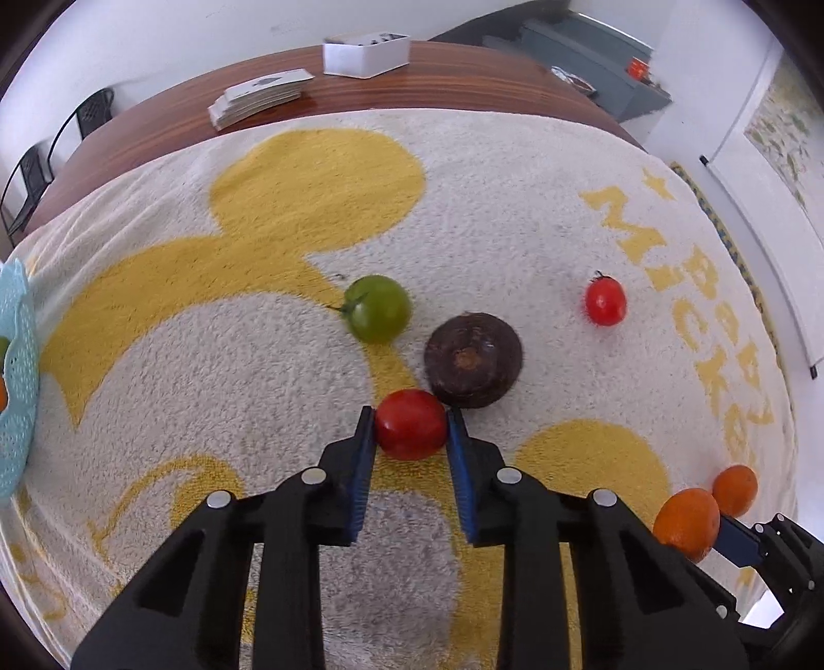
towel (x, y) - column 490, row 217
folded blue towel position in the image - Not visible.
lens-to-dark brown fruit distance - 12.0 cm.
